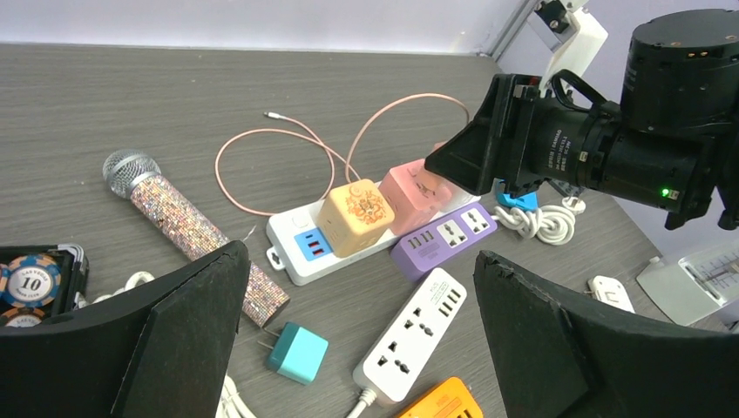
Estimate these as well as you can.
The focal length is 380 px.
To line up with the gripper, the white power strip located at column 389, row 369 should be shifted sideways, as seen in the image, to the left.
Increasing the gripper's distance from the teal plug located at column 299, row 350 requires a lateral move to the right.
